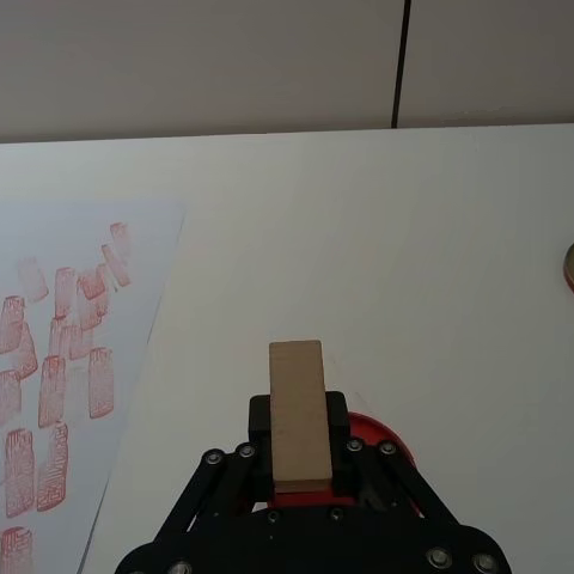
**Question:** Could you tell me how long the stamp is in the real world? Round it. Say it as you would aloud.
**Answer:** two inches

